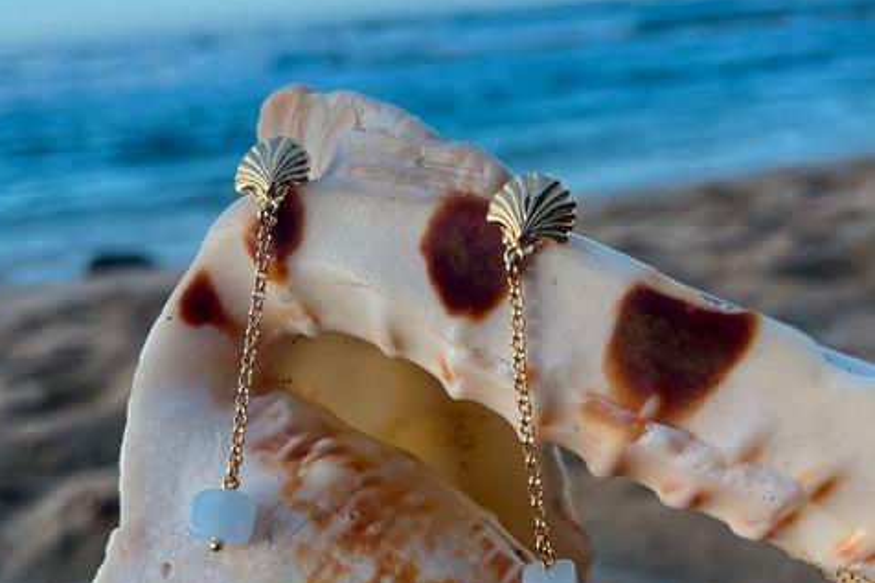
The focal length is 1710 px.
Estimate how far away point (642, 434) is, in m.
0.195
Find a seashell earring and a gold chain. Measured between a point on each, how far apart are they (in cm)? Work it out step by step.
Seashell earring: pixel (521, 240), depth ~ 19.4 cm
Gold chain: pixel (526, 400), depth ~ 19.6 cm
Difference across the image ~ 1.8 cm
Depth difference = 19.6 - 19.4 = 0.2 cm
Straight-line distance = sqrt(difference across the image**2 + depth difference**2) = sqrt(1.8**2 + 0.2**2) = 1.8 cm
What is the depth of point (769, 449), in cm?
19.1
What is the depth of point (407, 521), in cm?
20.7
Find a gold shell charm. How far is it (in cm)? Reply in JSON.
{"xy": [534, 210], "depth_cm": 19.4}
